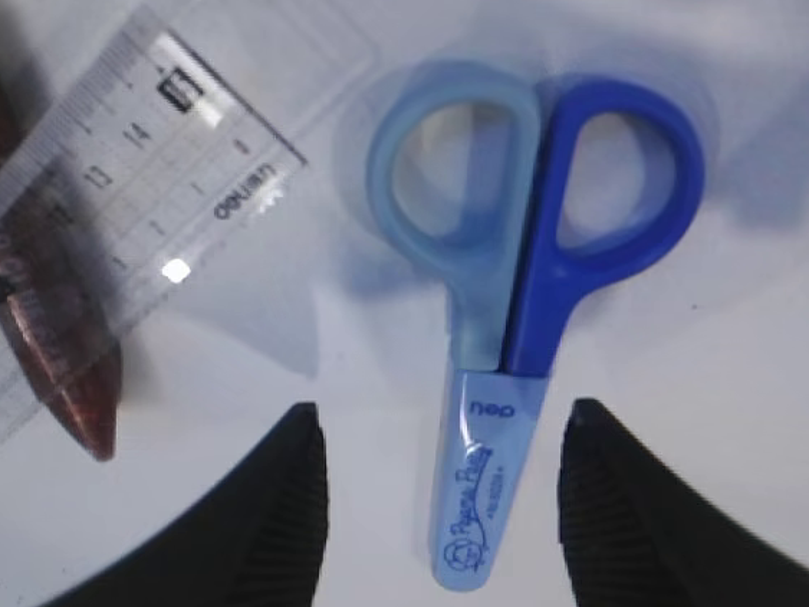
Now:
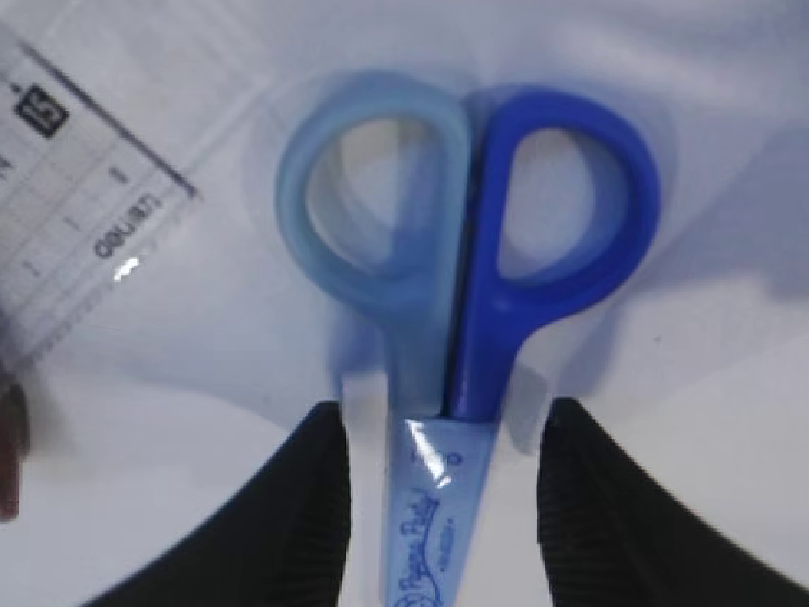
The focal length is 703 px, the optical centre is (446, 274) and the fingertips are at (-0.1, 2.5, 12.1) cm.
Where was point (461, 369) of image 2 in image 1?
[518, 329]
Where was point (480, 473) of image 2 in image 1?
[530, 426]
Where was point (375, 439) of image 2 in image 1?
[434, 396]
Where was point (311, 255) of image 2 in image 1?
[394, 223]
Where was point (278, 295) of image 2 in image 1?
[358, 261]
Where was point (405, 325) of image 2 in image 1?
[470, 288]
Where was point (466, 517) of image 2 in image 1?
[514, 466]
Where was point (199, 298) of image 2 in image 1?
[289, 262]
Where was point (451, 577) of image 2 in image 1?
[498, 523]
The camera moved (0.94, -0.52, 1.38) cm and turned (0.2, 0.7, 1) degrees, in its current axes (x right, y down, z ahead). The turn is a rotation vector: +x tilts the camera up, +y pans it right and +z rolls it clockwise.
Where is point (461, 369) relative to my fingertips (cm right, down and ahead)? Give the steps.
Same point in image 1: (518, 329)
Lens distortion: small
Without the rotation = (518, 329) rotated by (-0.2, -0.7, -1) degrees = (510, 330)
Disparity in x = 510 − 461 = 49 px
Pixels from centre = 510 − 446 = 64 px
Depth = (focal length × move right − pixels from centre × move ahead) ÷ disparity = (703 × 0.94 − 64 × 1.38) ÷ 49 = (660.82 − 88.32) ÷ 49 = 572.5 ÷ 49 = 11.7 cm
Right of the camera = (x − centre x) × depth ÷ focal length = (461 − 446) × 11.7 ÷ 703 = 0.2 cm
Down from the camera = (y − centre y) × depth ÷ focal length = (369 − 274) × 11.7 ÷ 703 = 1.6 cm
Offset = (right, down, depth) − fingertips = (0.2, 1.6, 11.7) − (-0.1, 2.5, 12.1) = (0.3, -0.9, -0.4) cm
Between the fingers? maybe
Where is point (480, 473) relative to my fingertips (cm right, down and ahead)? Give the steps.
Same point in image 1: (530, 426)
Lens distortion: small
Without the rotation = (530, 426) rotated by (-0.2, -0.7, -1) degrees = (524, 427)
Disparity in y = 427 − 473 = -46 px
Pixels from centre = 427 − 274 = 153 px
Depth = (focal length × move down − pixels from centre × move ahead) ÷ disparity = (703 × (-0.52) − 153 × 1.38) ÷ (-46) = (-365.56 − 211.14) ÷ (-46) = -576.7 ÷ (-46) = 12.5 cm
Right of the camera = (x − centre x) × depth ÷ focal length = (480 − 446) × 12.5 ÷ 703 = 0.6 cm
Down from the camera = (y − centre y) × depth ÷ focal length = (473 − 274) × 12.5 ÷ 703 = 3.5 cm
Offset = (right, down, depth) − fingertips = (0.6, 3.5, 12.5) − (-0.1, 2.5, 12.1) = (0.7, 1.0, 0.4) cm
Between the fingers? maybe
